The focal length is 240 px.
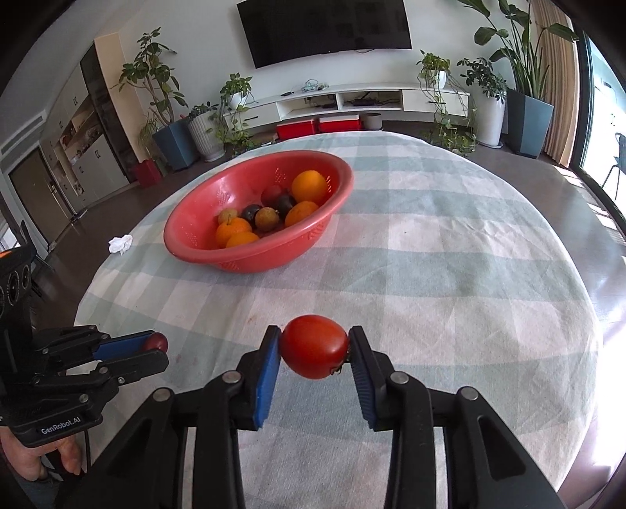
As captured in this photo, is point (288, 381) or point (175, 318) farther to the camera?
point (175, 318)

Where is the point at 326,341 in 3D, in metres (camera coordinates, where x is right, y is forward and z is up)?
(0.005, 0.103, -0.031)

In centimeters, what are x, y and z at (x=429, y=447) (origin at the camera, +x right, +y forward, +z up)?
(3.0, 4.5, -4.6)

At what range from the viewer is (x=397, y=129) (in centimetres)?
167.8

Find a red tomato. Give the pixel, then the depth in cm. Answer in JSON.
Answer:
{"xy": [314, 347], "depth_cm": 10.2}

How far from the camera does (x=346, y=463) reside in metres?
0.106

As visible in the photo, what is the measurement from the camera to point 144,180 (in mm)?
2118

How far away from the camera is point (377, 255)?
0.207m

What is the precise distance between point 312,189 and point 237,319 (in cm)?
14.3

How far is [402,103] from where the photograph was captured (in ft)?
4.497

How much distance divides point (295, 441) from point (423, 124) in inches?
91.61

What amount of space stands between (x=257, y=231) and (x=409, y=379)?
21.9cm

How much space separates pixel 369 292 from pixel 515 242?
6.81 inches

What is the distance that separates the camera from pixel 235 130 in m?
1.765

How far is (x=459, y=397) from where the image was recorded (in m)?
0.063

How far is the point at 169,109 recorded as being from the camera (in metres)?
1.712

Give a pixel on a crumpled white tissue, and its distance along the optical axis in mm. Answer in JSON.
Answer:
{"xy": [120, 244], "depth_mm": 308}

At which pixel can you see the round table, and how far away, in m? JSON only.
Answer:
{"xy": [469, 251], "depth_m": 0.188}

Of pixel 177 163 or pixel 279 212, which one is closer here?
pixel 279 212

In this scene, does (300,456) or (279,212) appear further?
(279,212)
